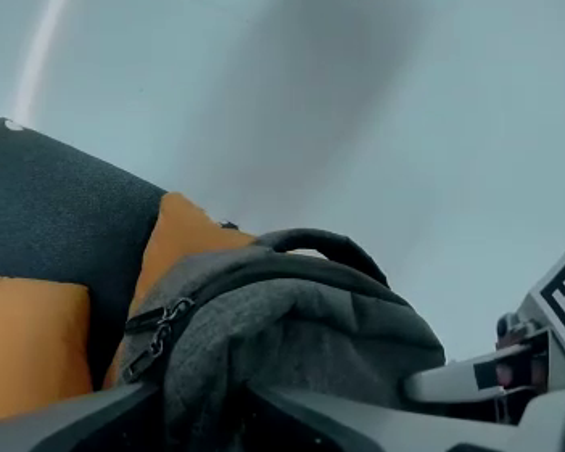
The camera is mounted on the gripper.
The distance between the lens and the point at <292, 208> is 45cm.
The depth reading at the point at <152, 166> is 36cm.
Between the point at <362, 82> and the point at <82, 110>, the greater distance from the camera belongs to the point at <362, 82>.
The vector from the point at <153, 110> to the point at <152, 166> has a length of 9cm.
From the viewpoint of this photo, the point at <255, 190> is 42cm away.
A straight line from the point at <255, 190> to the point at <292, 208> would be 7cm long.
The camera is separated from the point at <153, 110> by 34cm.
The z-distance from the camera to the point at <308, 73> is 38cm.
